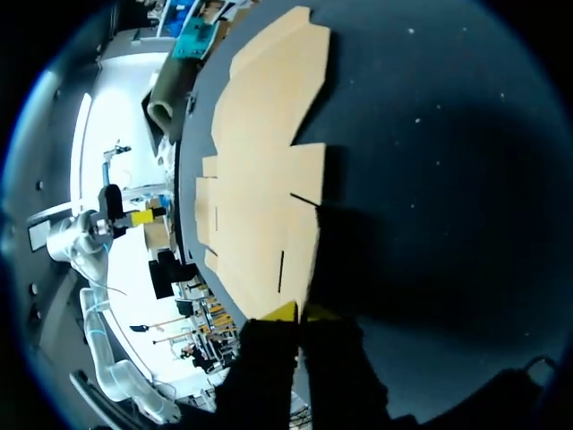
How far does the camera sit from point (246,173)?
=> 19.0 centimetres
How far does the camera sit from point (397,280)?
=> 9.2 centimetres
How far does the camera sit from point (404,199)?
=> 8.4 centimetres
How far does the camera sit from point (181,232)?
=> 122.7 centimetres
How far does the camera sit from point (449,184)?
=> 6.5 centimetres
